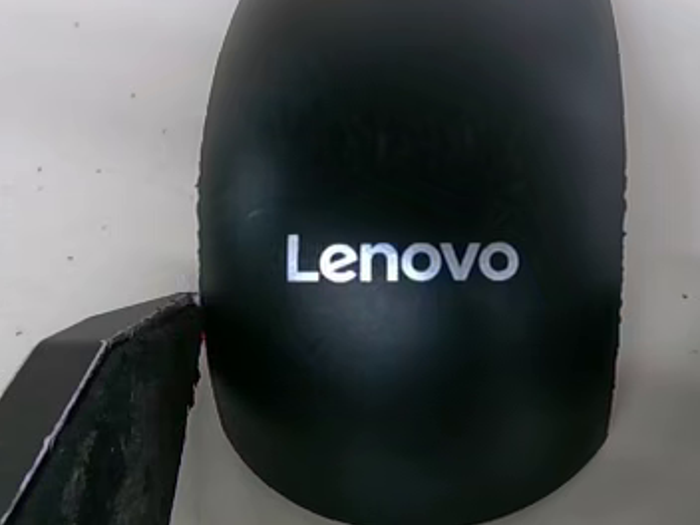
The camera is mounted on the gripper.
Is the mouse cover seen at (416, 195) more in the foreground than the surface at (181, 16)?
yes
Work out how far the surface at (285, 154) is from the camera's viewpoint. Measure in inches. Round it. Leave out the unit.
4
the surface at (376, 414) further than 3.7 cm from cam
yes
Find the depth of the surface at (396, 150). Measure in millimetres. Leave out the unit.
90
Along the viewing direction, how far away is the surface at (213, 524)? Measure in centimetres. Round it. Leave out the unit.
10
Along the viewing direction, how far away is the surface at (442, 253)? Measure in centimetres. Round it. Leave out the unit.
9
